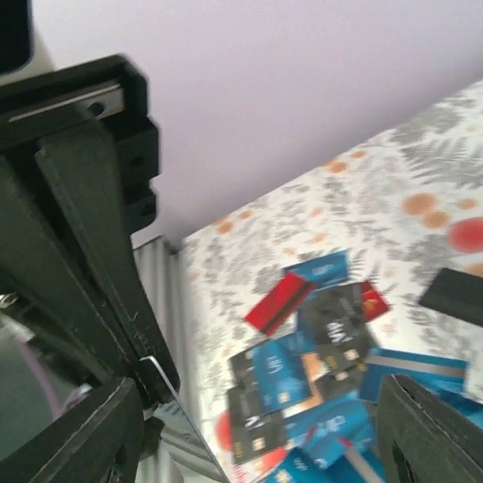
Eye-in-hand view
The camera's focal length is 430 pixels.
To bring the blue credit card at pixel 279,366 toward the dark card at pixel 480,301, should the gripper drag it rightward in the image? yes
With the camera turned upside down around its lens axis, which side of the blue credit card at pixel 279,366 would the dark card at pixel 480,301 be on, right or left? left
